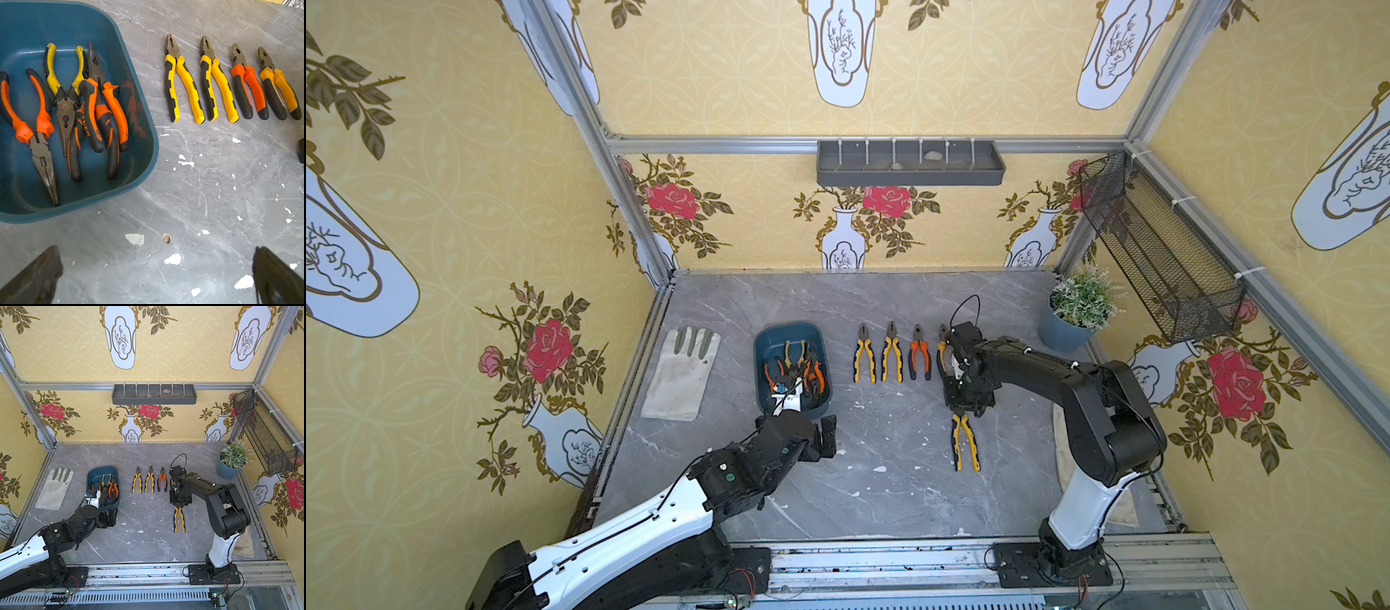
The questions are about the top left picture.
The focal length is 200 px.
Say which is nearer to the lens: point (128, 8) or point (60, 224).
Point (60, 224)
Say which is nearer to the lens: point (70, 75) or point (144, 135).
Point (144, 135)
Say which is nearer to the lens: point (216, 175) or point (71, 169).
Point (71, 169)
